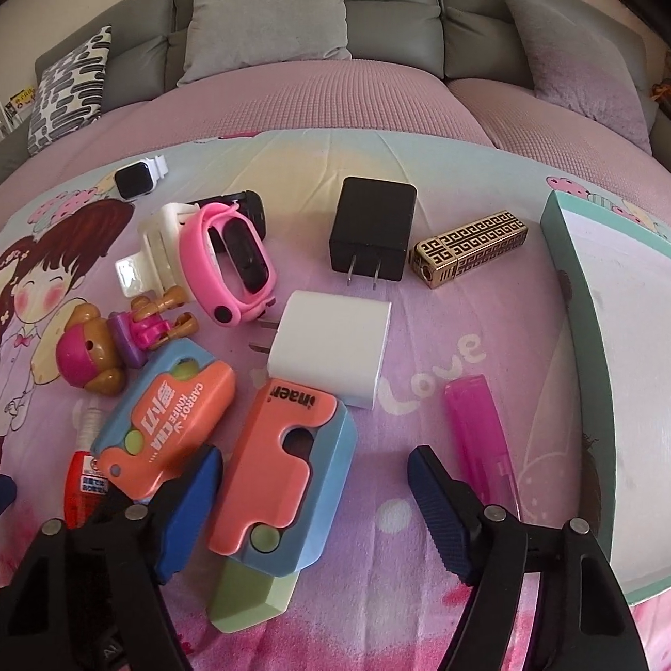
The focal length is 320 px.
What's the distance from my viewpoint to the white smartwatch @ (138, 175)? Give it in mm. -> About 212 mm
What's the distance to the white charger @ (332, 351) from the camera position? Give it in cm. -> About 11.6 cm
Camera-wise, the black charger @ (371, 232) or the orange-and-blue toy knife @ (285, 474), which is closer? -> The orange-and-blue toy knife
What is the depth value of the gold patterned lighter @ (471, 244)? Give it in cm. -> About 14.4 cm
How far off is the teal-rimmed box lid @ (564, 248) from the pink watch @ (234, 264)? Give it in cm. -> About 18.7 cm
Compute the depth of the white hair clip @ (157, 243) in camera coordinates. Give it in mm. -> About 139 mm
